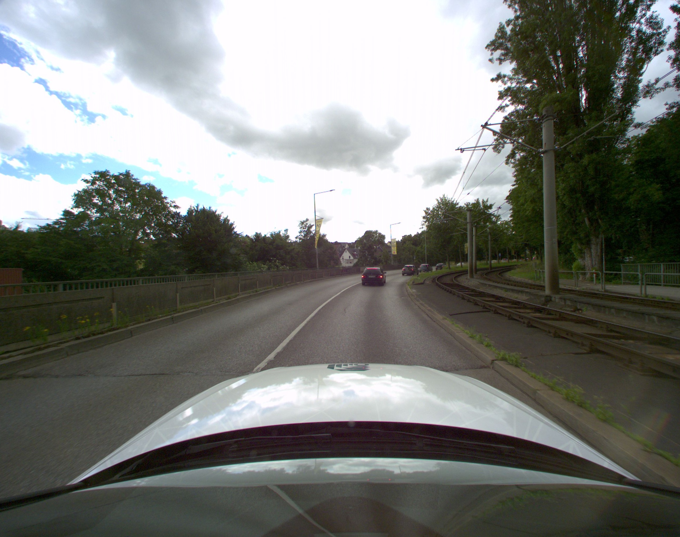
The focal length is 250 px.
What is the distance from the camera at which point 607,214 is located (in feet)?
57.9

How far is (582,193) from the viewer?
16.4m

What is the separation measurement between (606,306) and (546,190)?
4.67 meters

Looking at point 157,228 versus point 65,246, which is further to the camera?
point 157,228

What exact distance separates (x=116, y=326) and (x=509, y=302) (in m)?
11.7

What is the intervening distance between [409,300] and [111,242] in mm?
31646

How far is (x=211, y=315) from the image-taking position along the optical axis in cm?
813

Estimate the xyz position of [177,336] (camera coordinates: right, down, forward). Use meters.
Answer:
(-3.68, 1.52, 5.61)

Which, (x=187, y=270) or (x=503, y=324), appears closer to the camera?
(x=503, y=324)

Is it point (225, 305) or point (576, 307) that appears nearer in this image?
point (576, 307)

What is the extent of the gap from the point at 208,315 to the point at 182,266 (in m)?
19.4

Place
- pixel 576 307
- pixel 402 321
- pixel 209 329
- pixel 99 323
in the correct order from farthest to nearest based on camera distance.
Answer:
pixel 576 307 → pixel 402 321 → pixel 209 329 → pixel 99 323

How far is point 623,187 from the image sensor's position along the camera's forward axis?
51.8 ft

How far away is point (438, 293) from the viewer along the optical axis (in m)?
12.1

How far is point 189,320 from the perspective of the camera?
7320 millimetres

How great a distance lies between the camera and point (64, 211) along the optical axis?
22852mm

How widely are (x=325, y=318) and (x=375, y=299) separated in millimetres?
4909

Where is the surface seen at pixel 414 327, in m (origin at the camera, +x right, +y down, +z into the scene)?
(1.78, 1.52, 6.47)

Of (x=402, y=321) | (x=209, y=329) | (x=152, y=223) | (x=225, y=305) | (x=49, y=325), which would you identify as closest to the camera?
(x=49, y=325)

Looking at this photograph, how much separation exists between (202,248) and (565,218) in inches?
1229

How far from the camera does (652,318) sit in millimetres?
5588

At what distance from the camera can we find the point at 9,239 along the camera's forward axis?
2069 centimetres

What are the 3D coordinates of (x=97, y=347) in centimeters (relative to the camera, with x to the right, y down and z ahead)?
(-472, 152, 486)
